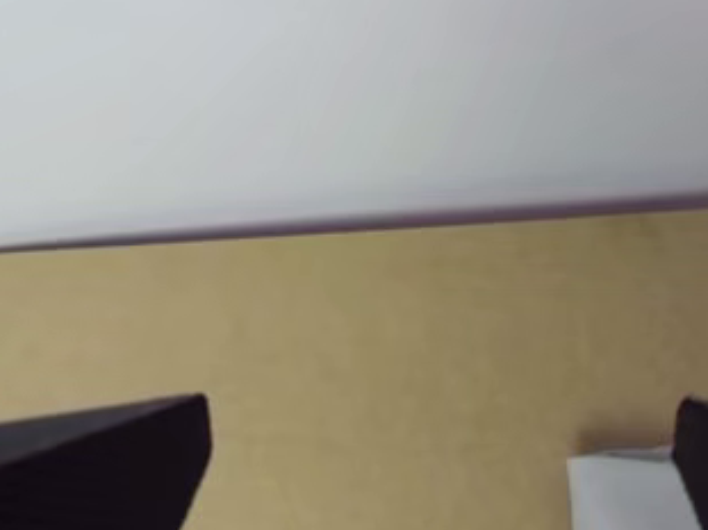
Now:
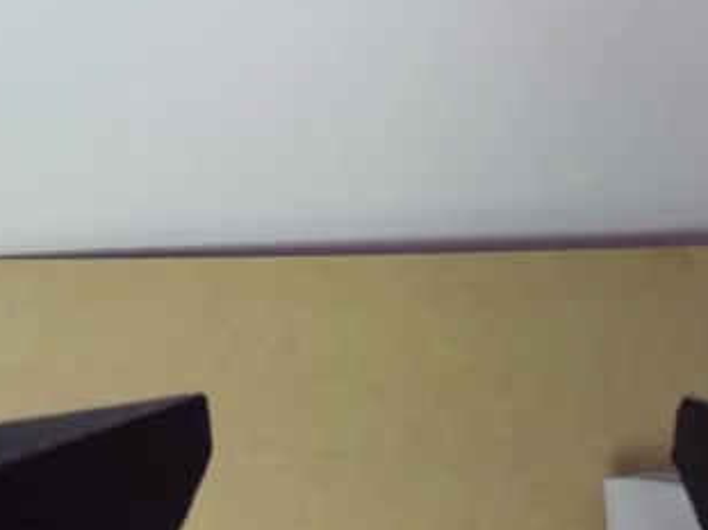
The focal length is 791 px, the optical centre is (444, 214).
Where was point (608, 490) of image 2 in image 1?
[573, 469]
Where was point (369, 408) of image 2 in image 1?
[324, 392]
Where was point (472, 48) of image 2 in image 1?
[411, 17]
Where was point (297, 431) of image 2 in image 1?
[250, 419]
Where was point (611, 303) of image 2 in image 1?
[572, 275]
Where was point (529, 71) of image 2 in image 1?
[472, 39]
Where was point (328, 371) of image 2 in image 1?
[281, 356]
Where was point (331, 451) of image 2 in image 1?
[285, 438]
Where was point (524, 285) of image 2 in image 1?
[481, 260]
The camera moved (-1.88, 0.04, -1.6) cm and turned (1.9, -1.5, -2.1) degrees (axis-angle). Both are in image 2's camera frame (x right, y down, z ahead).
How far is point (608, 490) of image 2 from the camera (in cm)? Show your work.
Same point in image 1: (573, 469)
Lens distortion: too large to triangulate
Depth by eye ≈ 46.6 cm
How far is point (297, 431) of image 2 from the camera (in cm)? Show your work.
Same point in image 1: (250, 419)
Lens distortion: too large to triangulate
Depth by eye ≈ 47.0 cm
